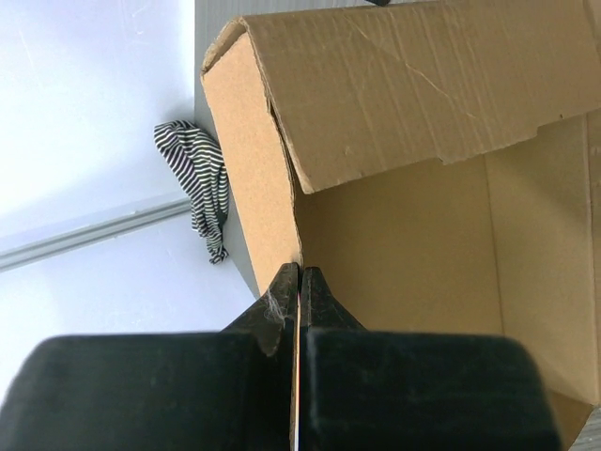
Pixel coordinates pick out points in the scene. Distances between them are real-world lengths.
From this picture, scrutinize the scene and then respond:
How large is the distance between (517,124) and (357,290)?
0.379 feet

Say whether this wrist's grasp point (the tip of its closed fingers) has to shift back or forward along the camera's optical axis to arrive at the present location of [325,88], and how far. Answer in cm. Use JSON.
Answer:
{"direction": "back", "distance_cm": 2.8}

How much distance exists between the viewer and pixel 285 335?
3.04 inches

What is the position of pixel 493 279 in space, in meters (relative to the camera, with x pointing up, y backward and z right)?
(-0.040, -0.280, 0.147)

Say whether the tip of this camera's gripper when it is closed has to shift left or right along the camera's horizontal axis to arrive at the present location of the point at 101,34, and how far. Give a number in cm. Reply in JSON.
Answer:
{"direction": "left", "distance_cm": 29.4}

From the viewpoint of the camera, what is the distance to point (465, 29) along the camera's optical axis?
0.145 metres

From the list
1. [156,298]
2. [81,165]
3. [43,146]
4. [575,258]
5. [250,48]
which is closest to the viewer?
[250,48]

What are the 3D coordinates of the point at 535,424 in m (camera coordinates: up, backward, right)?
(-0.016, -0.030, 0.019)

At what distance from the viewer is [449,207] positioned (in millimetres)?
249

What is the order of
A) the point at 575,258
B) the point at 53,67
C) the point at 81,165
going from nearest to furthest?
1. the point at 575,258
2. the point at 53,67
3. the point at 81,165

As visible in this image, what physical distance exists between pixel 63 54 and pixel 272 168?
570 millimetres

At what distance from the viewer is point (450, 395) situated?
3.1 centimetres

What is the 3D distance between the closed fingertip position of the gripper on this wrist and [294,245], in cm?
1.2

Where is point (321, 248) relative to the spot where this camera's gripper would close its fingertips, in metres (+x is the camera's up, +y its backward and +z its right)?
(0.006, -0.047, 0.013)

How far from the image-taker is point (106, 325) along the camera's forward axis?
0.719m

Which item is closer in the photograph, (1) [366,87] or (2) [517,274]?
(1) [366,87]

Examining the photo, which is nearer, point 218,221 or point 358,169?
point 358,169

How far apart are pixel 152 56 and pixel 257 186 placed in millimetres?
573

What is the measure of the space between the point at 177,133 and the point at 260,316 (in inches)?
25.59

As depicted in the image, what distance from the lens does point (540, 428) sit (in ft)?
0.097

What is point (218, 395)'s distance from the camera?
32mm

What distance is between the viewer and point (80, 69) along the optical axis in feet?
1.841

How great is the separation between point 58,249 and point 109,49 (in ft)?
1.469

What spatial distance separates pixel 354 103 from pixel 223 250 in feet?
2.429

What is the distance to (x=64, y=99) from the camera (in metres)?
0.581

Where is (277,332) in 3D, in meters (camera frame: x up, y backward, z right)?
(-0.023, -0.080, -0.005)
